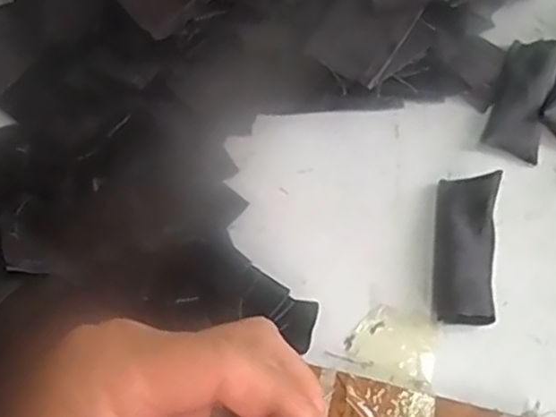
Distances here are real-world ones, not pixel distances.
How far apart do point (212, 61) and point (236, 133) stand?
54mm

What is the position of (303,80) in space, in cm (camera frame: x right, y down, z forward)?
(1.9, -9.3, 50.5)

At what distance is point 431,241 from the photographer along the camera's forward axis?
1.565ft

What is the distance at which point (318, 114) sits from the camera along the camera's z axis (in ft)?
1.695

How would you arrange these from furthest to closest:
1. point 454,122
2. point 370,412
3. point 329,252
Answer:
point 454,122, point 329,252, point 370,412

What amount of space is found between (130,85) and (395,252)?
22.0 cm

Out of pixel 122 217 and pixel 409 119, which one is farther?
pixel 409 119

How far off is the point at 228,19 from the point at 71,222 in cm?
17.9

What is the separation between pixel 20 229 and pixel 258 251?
0.510 ft

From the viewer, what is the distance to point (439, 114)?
52.5 cm

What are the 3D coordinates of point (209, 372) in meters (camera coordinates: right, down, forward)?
(-0.018, 0.043, 0.179)

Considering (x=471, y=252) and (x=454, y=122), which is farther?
(x=454, y=122)

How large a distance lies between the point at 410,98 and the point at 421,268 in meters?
0.138

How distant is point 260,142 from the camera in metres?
0.502

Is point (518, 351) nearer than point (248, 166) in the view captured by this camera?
Yes

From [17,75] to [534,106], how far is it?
15.05 inches

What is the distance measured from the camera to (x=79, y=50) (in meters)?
0.492

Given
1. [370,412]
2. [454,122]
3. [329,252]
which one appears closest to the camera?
[370,412]

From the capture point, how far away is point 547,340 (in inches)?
17.64

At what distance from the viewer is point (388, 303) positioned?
458mm

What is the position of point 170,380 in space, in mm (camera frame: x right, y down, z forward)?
(-28, 45, 178)

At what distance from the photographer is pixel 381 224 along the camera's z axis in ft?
1.595

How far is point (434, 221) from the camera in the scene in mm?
483
